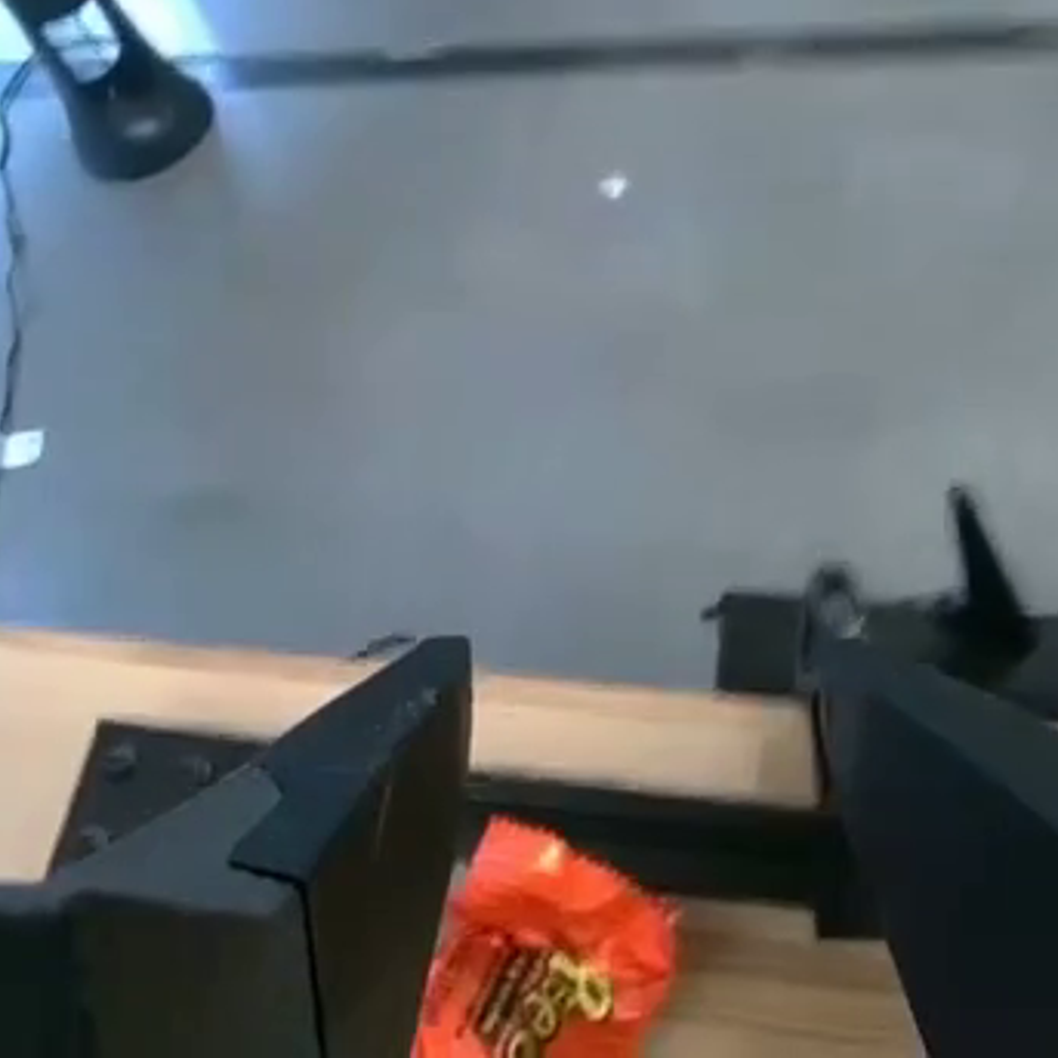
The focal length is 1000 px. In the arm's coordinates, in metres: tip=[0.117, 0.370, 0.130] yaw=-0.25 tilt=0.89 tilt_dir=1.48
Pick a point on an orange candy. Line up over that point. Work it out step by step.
Orange candy: pixel (550, 951)
Where the gripper would land: (735, 893)
Offset right in the image ≈ -0.042 m
Offset up in the image ≈ -0.012 m
Image right, in the arm's axes = (cos(yaw), sin(yaw)) = (cos(-0.25), sin(-0.25)) = (0.969, -0.247)
Image up, in the arm's axes = (-sin(yaw), cos(yaw)) = (0.247, 0.969)
Move = offset right × image right + offset up × image up = -0.042 × (0.969, -0.247) + (-0.012) × (0.247, 0.969) = (-0.044, -0.001) m
Target = tip + move = (0.117, 0.370) + (-0.044, -0.001) = (0.073, 0.369) m
Distance to move = √((-0.044)² + (-0.001)²) = 0.044 m
Lined up already (within 0.02 m)? 0.044 ≥ 0.02, so no
